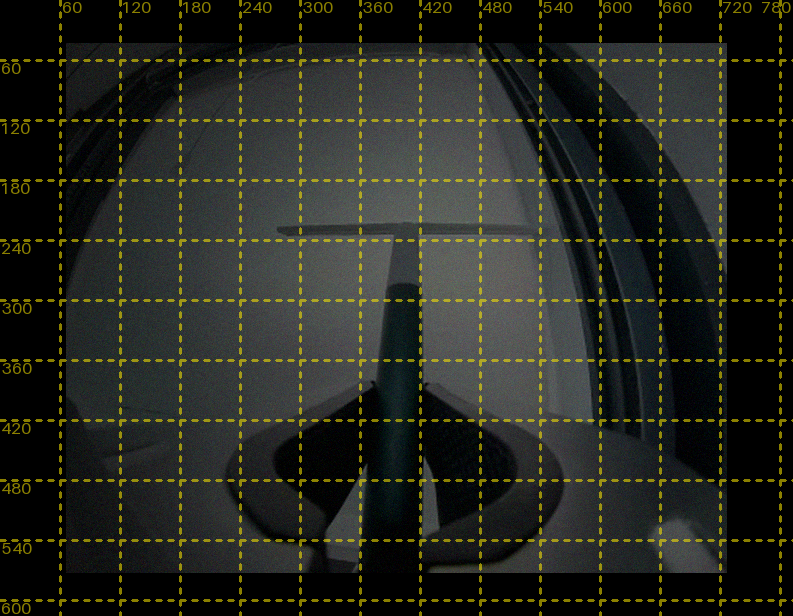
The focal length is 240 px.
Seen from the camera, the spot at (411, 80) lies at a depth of 29.8cm.
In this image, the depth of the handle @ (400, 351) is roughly 11.1cm.
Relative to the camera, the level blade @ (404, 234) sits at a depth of 14.1cm.
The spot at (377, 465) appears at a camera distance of 9.1cm.
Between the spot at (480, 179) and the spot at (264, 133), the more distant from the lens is the spot at (264, 133).
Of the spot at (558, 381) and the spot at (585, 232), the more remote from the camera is the spot at (558, 381).
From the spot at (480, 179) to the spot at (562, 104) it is 12.3cm.
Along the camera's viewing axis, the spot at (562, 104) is 16.1cm out.
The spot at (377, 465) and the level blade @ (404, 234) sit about 12.1cm from each other.
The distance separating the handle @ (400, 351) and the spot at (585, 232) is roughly 15.5cm.
